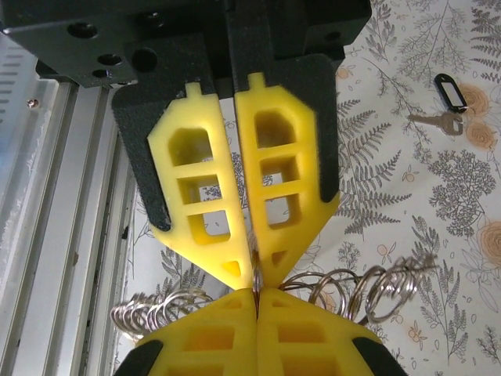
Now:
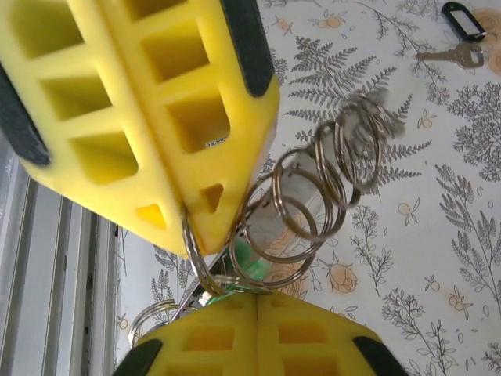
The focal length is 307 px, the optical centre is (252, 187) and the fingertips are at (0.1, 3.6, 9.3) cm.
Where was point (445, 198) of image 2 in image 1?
[416, 245]
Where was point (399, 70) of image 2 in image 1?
[393, 126]
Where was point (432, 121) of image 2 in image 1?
[414, 177]
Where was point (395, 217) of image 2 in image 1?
[374, 256]
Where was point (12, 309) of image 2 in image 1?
[21, 296]
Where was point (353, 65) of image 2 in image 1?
[355, 115]
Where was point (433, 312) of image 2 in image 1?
[395, 341]
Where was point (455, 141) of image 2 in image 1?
[431, 197]
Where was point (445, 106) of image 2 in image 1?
[426, 164]
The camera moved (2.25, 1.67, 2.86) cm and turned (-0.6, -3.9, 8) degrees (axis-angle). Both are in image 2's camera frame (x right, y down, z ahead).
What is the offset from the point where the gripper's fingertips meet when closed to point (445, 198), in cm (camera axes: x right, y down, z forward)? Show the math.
Match in image 1: (416, 245)
Lens distortion: small
With the camera's turn undone = (416, 245) rotated by (0.6, 3.9, -8) degrees = (450, 218)
Shift in y = 218 − 198 = 20 px
Pixels from centre = 218 − 187 = 31 px
Depth = (focal length × move down − pixels from centre × move ahead) ÷ shift = (307 × 1.67 − 31 × 2.86) ÷ 20 = (512.69 − 88.66) ÷ 20 = 424.03 ÷ 20 = 21.2 cm
Right of the camera ≈ 13.5 cm
Down from the camera ≈ 0.8 cm
Offset = (right, down, depth) − fingertips = (13.5, 0.8, 21.2) − (0.1, 3.6, 9.3) = (13.4, -2.8, 11.9) cm
Between the fingers? no
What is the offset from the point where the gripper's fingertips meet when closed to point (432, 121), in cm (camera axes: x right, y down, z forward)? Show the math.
Match in image 1: (414, 177)
Lens distortion: small
With the camera's turn undone = (414, 177) rotated by (0.6, 3.9, -8) degrees = (438, 148)
Shift in y = 148 − 121 = 27 px
Pixels from centre = 148 − 187 = -39 px
Depth = (focal length × move down − pixels from centre × move ahead) ÷ shift = (307 × 1.67 − (-39) × 2.86) ÷ 27 = (512.69 − (-111.54)) ÷ 27 = 624.23 ÷ 27 = 23.1 cm
Right of the camera ≈ 13.7 cm
Down from the camera ≈ -5.0 cm
Offset = (right, down, depth) − fingertips = (13.7, -5.0, 23.1) − (0.1, 3.6, 9.3) = (13.6, -8.6, 13.8) cm
Between the fingers? no
